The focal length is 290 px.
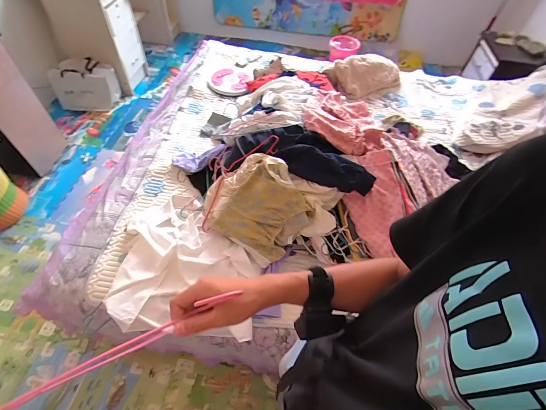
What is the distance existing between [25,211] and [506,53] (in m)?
3.131

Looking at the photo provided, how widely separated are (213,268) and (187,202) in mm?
320

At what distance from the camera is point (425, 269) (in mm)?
307

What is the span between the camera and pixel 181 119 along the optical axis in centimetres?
150.7

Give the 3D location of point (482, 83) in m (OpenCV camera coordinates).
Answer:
(1.164, -0.674, 1.627)

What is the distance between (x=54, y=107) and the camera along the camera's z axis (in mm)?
2137

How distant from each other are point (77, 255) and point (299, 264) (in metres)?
0.784

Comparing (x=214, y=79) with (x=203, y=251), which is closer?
(x=203, y=251)

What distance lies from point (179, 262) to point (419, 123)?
1.357m

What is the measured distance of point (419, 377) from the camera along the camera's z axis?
24.3cm

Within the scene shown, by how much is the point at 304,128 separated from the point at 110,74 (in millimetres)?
1819

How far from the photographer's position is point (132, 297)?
3.051ft

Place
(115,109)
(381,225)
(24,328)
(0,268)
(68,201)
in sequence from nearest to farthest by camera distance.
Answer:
(381,225) → (24,328) → (0,268) → (68,201) → (115,109)

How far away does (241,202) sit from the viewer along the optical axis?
0.996 m

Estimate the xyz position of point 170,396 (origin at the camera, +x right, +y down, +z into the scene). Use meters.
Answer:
(-0.408, 0.760, 1.161)

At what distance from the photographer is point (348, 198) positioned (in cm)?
103.7

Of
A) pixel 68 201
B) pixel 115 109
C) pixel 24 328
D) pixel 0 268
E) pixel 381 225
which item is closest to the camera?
pixel 381 225

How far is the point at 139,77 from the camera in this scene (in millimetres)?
2386

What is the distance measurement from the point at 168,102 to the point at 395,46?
182.8 centimetres

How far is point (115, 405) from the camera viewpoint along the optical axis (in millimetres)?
1139

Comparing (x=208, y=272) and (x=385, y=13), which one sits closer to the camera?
(x=208, y=272)

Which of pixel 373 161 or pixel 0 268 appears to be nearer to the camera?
pixel 373 161

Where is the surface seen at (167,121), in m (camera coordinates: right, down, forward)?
(-0.541, -0.428, 1.496)
